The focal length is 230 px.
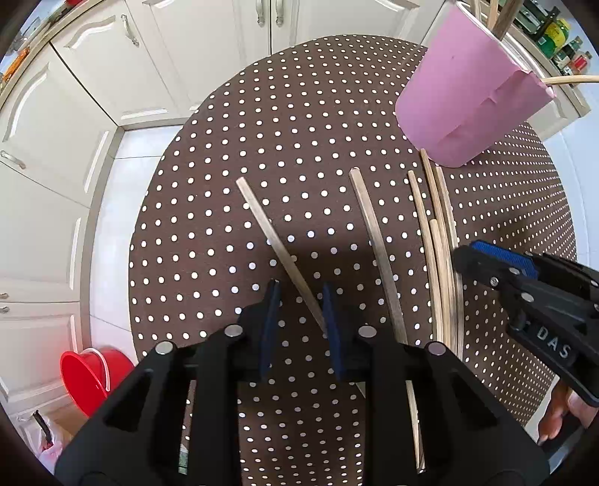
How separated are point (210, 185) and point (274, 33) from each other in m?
0.587

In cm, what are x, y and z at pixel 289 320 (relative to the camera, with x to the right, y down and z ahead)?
(-0.6, 5.0, 12.2)

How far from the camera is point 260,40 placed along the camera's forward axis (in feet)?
1.539

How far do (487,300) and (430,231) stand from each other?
80mm

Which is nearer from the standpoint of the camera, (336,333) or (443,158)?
(336,333)

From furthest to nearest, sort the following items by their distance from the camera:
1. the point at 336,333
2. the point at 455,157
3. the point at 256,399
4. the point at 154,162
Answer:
1. the point at 154,162
2. the point at 455,157
3. the point at 256,399
4. the point at 336,333

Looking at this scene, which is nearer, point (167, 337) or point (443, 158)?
point (167, 337)

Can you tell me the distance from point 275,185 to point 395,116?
111mm

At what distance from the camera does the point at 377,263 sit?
131 millimetres

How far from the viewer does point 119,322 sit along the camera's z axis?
0.719 m

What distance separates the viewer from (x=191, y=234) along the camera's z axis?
127 millimetres

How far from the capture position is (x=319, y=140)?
144 mm

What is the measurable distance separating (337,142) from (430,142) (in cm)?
6.7

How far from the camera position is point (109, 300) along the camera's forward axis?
731mm

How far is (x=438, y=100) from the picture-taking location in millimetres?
106

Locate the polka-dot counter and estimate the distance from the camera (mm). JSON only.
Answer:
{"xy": [209, 208], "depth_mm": 131}

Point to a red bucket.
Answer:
(87,376)

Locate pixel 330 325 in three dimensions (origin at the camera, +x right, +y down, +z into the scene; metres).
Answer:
(0.012, 0.038, 0.088)

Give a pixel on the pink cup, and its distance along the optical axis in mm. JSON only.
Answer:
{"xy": [464, 96], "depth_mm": 88}

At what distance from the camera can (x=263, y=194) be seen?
5.30 inches
